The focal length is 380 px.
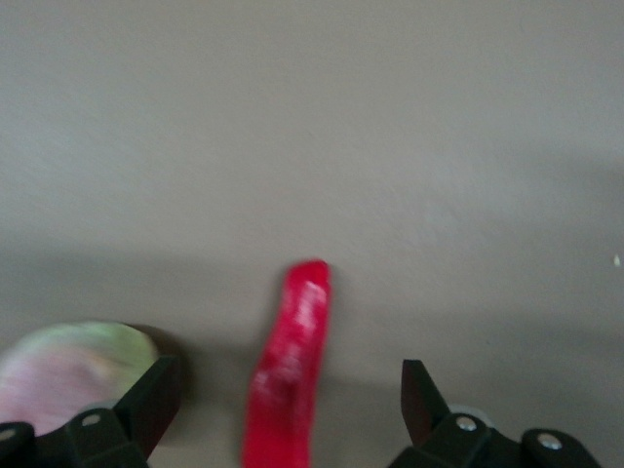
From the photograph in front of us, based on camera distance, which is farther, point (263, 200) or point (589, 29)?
point (589, 29)

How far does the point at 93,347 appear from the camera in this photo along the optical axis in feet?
0.614

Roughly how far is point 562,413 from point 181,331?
25.7 cm

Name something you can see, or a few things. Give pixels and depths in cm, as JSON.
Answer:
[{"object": "red chili pepper", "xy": [290, 366], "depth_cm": 20.8}]

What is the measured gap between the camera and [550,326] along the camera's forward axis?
0.831 feet

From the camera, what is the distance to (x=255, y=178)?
23.7 cm

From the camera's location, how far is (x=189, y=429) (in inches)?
9.01

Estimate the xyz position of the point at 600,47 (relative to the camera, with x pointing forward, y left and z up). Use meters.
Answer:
(0.260, -0.197, 0.132)

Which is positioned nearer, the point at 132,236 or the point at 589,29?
the point at 132,236

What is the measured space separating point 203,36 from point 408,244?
18.5 cm

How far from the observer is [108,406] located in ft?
0.572

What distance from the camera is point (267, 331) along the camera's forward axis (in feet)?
0.768

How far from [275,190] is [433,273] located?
115 millimetres

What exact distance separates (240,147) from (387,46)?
11.8 centimetres

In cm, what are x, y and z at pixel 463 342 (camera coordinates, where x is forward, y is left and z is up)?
(24.7, -9.8, -6.9)

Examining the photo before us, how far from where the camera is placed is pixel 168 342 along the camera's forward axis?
230 mm

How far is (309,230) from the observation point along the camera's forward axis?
23.8 cm
